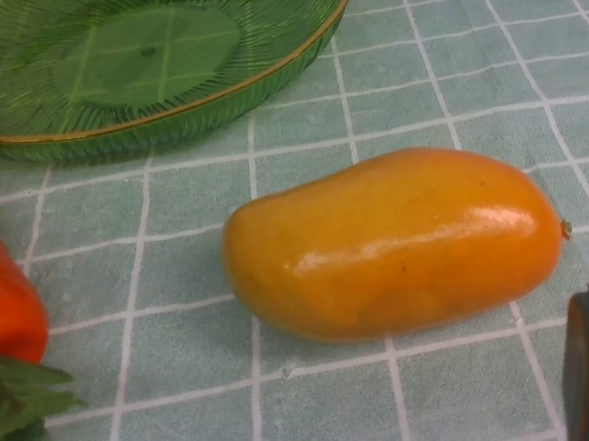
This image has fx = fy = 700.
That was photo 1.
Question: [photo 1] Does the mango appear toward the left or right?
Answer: right

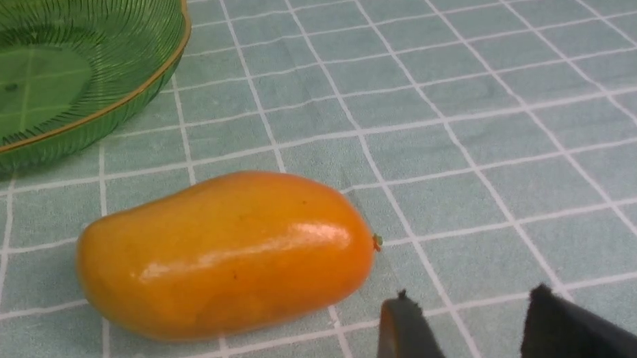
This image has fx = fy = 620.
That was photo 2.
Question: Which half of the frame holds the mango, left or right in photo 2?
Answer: left

